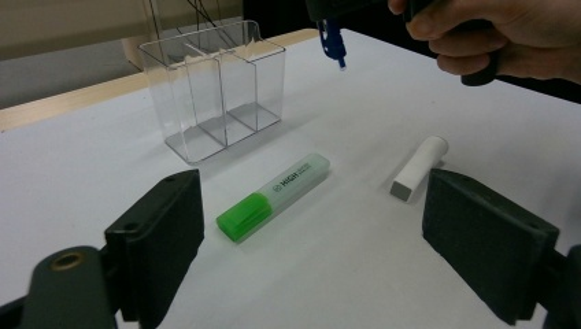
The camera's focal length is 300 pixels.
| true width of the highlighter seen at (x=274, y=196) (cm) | 3 |
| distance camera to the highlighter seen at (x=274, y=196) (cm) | 25 |
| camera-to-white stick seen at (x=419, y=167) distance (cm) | 28 |
